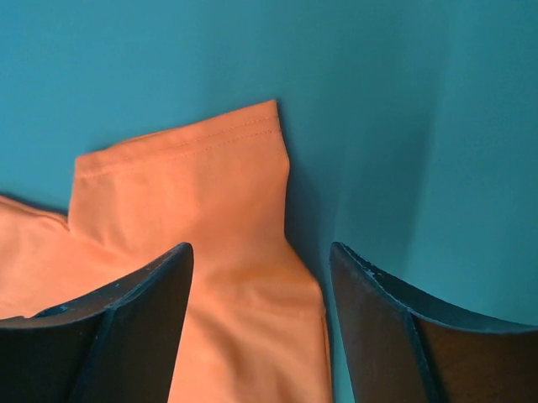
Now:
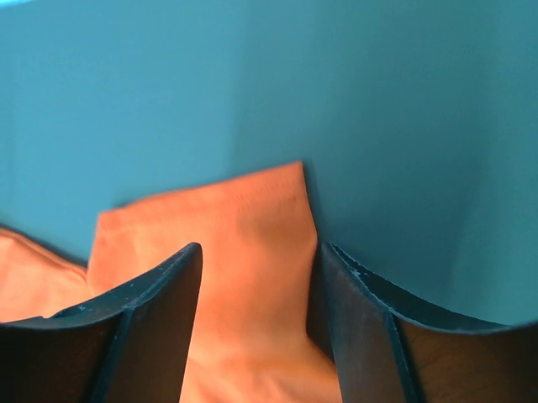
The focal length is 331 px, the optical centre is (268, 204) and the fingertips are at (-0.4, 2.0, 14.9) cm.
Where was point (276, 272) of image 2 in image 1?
[255, 195]
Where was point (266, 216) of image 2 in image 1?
[244, 149]
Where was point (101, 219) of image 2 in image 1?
[79, 162]
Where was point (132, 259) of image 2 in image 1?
[114, 198]
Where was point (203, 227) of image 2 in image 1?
[185, 163]
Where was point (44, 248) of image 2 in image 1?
[11, 199]
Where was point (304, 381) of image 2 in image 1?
[282, 285]
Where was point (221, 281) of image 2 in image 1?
[203, 209]
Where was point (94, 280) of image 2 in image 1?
[76, 220]
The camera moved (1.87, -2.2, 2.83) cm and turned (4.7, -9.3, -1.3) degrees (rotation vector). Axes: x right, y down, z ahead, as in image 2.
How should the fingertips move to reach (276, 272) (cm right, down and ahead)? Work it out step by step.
Match in image 1: (255, 195)
Lens distortion: small
Corrected for the turn = (255, 195) rotated by (-4.7, 9.3, 1.3) degrees = (309, 223)
Shift in y = 223 - 272 = -49 px
Pixels from centre = 223 - 204 = 19 px
Depth = (focal length * move down - pixels from centre * move ahead) / shift = (331 * (-2.2) - 19 * 2.83) / (-49) = (-728.2 - 53.77) / (-49) = -781.97 / (-49) = 16.0 cm
Right of the camera = (x - centre x) * depth / focal length = (276 - 268) * 16.0 / 331 = 0.4 cm
Down from the camera = (y - centre y) * depth / focal length = (272 - 204) * 16.0 / 331 = 3.3 cm
From the fingertips = (right, down, depth) - fingertips = (0.4, 3.3, 16.0) - (-0.4, 2.0, 14.9) = (0.8, 1.3, 1.1) cm
Between the fingers? maybe
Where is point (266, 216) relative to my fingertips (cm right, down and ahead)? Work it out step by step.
Match in image 1: (244, 149)
Lens distortion: small
Corrected for the turn = (244, 149) rotated by (-4.7, 9.3, 1.3) degrees = (299, 177)
Shift in y = 177 - 216 = -39 px
Pixels from centre = 177 - 204 = -27 px
Depth = (focal length * move down - pixels from centre * move ahead) / shift = (331 * (-2.2) - (-27) * 2.83) / (-39) = (-728.2 - (-76.41)) / (-39) = -651.79 / (-39) = 16.7 cm
Right of the camera = (x - centre x) * depth / focal length = (266 - 268) * 16.7 / 331 = -0.1 cm
Down from the camera = (y - centre y) * depth / focal length = (216 - 204) * 16.7 / 331 = 0.6 cm
From the fingertips = (right, down, depth) - fingertips = (-0.1, 0.6, 16.7) - (-0.4, 2.0, 14.9) = (0.3, -1.4, 1.8) cm
Between the fingers? no
